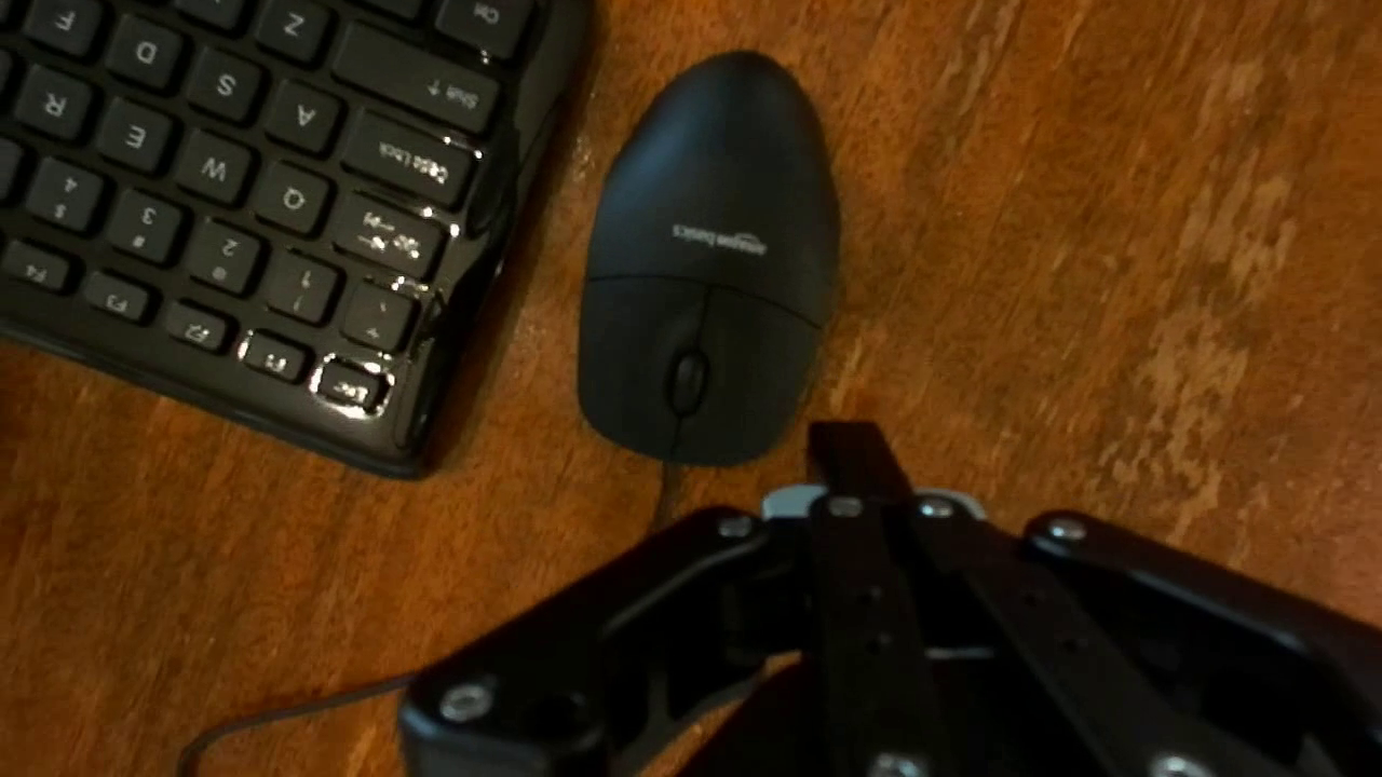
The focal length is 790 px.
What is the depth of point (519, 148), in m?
0.194
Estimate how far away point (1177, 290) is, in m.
0.220
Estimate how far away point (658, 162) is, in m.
0.186
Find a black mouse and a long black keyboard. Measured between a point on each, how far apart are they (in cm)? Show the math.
Black mouse: pixel (713, 259), depth: about 18.1 cm
Long black keyboard: pixel (217, 205), depth: about 18.8 cm
Difference in the image plane: about 11.8 cm
Depth difference = 18.8 - 18.1 = 0.7 cm
Distance = sqrt(difference in the image plane^2 + depth difference^2) = sqrt(11.8^2 + 0.7^2) = 11.8 cm
